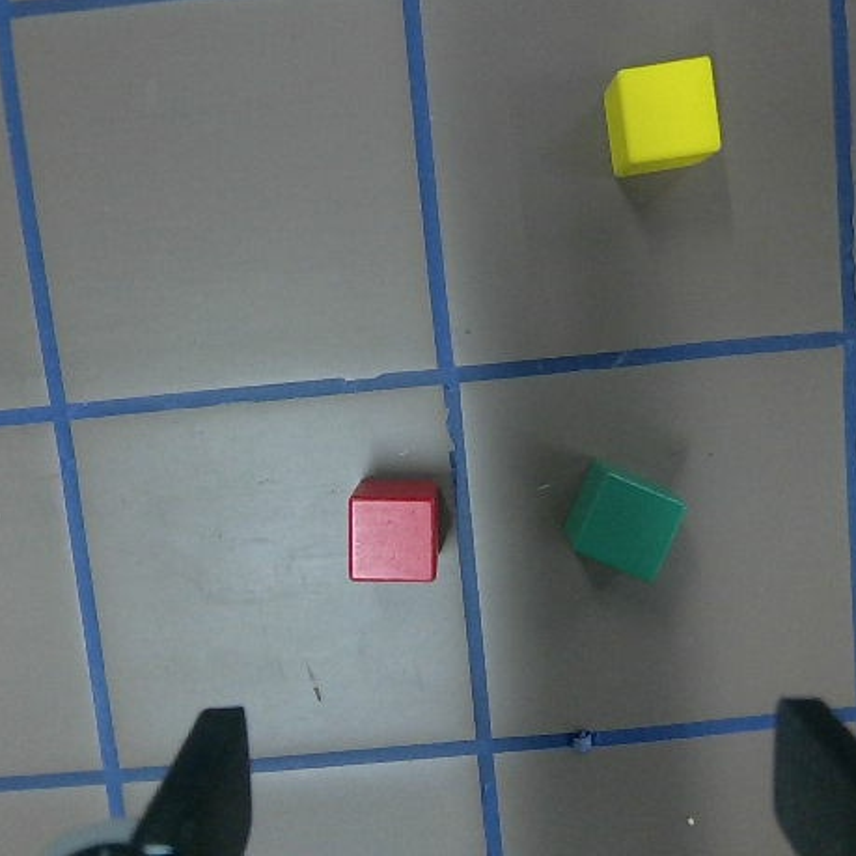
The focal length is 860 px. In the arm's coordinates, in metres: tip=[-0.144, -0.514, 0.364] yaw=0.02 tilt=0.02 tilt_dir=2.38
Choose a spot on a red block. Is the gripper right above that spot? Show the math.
Red block: at (392, 511)
Spot straight below the gripper: (471, 445)
Gap right in the image: about -0.046 m
Gap up in the image: about -0.029 m
Image right, in the arm's axes = (cos(yaw), sin(yaw)) = (cos(0.02), sin(0.02)) = (1.000, 0.020)
Image up, in the arm's axes = (-sin(yaw), cos(yaw)) = (-0.020, 1.000)
Move = gap right * image right + gap up * image up = -0.046 * (1.000, 0.020) + (-0.029) * (-0.020, 1.000) = (-0.045, -0.030) m
Goal = tip + move = (-0.144, -0.514) + (-0.045, -0.030) = (-0.189, -0.544) m
Distance to move = sqrt((-0.045)^2 + (-0.030)^2) = 0.054 m
Lined up (within 0.02 m)? 0.054 >= 0.02, so no
